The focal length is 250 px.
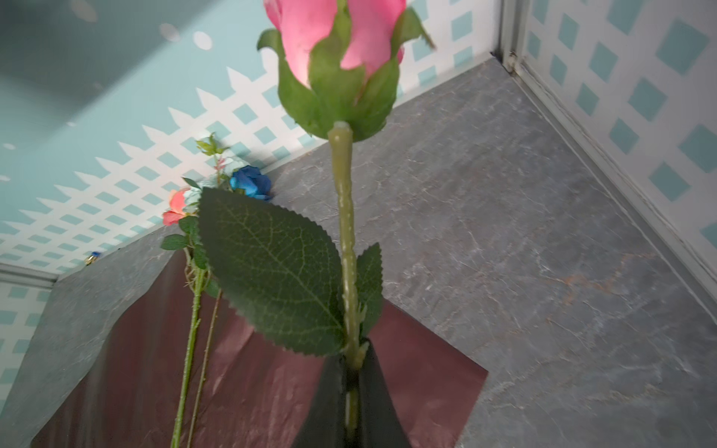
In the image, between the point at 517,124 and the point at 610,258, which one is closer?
the point at 610,258

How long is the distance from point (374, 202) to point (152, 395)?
428 mm

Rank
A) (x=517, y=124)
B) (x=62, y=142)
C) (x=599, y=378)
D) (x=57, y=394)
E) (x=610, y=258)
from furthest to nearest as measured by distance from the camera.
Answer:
(x=57, y=394), (x=62, y=142), (x=517, y=124), (x=610, y=258), (x=599, y=378)

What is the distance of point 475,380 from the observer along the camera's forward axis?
23.3 cm

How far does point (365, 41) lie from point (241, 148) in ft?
1.548

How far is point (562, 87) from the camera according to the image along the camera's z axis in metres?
0.336

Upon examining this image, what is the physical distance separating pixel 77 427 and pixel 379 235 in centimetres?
58.0

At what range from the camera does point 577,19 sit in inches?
10.88

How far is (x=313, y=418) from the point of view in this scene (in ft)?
0.198

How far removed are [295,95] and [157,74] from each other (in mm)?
412

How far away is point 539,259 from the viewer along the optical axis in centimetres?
25.1

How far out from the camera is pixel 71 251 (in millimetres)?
637

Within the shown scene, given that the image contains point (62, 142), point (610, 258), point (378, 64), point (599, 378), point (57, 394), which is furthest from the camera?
point (57, 394)

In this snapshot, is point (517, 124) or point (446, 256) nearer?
point (446, 256)

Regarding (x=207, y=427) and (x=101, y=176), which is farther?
(x=101, y=176)

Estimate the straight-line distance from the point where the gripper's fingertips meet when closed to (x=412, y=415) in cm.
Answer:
20.5

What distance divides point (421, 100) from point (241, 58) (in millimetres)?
275

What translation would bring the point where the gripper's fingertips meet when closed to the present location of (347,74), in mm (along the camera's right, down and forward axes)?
(0, -88, -22)

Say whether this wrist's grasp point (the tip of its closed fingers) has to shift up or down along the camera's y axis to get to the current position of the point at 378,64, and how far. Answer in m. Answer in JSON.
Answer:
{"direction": "up", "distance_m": 0.091}

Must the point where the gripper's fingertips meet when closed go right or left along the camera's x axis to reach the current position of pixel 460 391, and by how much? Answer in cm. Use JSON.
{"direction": "right", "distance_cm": 10.2}

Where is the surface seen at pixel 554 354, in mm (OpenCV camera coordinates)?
(176, 115, 219)

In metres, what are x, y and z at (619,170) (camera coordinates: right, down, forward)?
(0.275, -0.043, 0.258)

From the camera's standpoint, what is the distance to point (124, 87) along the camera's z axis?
0.365m

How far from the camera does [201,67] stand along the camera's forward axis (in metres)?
0.361

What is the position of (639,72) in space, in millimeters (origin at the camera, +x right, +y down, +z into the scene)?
(265, -123, 232)

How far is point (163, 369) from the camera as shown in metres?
0.389

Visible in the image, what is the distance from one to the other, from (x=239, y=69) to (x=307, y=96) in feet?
1.221
